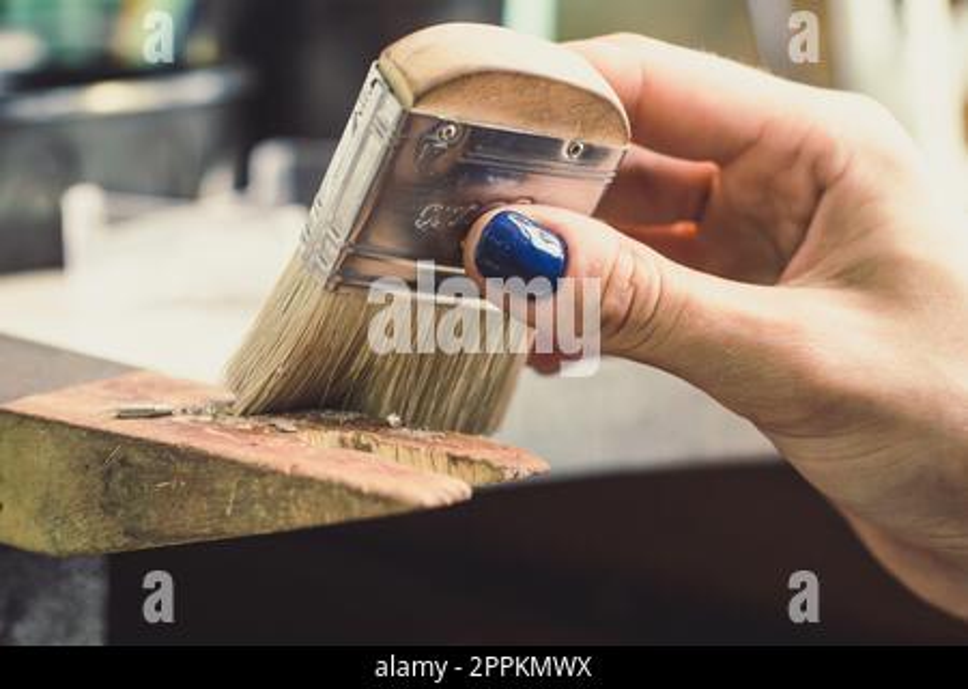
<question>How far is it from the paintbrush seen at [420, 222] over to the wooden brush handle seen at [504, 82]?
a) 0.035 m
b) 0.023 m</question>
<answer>a</answer>
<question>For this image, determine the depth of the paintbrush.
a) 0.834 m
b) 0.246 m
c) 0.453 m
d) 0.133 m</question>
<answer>c</answer>
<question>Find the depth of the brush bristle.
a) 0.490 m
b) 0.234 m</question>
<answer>a</answer>
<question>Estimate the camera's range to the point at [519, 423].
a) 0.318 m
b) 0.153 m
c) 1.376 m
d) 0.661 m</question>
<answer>d</answer>
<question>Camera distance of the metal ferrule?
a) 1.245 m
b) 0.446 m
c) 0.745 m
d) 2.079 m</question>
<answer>b</answer>
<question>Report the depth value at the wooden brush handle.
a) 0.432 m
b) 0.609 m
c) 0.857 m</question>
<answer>a</answer>
